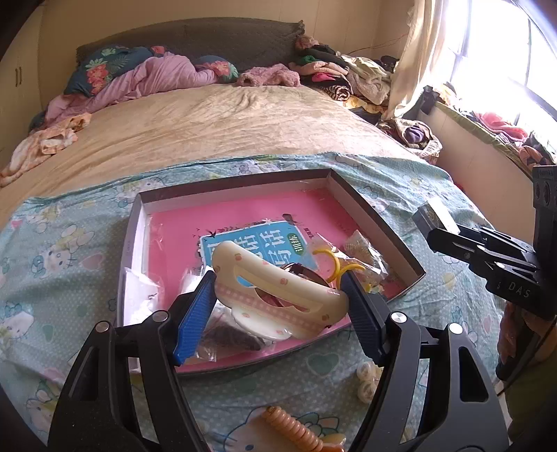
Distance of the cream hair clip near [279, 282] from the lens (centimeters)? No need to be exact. It's 10 centimeters away.
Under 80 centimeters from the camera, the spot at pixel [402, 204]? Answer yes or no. yes
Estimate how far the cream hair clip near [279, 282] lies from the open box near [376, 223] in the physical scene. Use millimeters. Looks like 213 millimeters.
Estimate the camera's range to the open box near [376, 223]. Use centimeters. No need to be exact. About 27 centimeters from the camera.
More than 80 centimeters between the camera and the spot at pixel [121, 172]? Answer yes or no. no
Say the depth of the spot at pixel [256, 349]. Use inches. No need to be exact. Approximately 6 inches.
